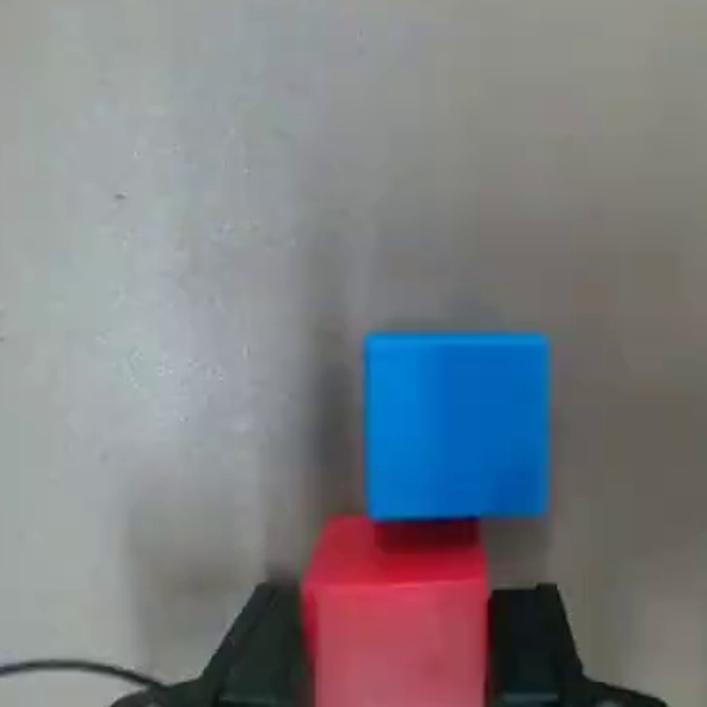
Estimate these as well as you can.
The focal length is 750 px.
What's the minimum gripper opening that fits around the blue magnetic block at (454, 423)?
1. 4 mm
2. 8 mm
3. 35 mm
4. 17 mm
3
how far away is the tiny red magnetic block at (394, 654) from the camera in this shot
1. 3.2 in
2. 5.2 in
2
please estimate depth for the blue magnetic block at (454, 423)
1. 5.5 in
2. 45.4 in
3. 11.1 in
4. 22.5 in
1
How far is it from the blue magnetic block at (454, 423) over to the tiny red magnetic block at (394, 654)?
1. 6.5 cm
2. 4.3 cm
2
